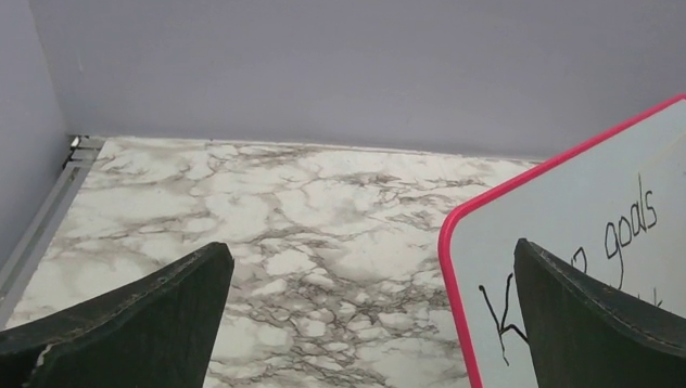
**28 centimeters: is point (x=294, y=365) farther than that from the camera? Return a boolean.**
True

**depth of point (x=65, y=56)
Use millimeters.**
About 674 millimeters.

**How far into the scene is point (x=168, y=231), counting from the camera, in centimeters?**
About 59.4 centimeters.

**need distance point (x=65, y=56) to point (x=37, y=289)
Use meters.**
About 0.334 meters.

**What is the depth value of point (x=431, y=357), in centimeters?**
About 49.0 centimeters.

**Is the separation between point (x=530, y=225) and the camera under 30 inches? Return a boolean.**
True

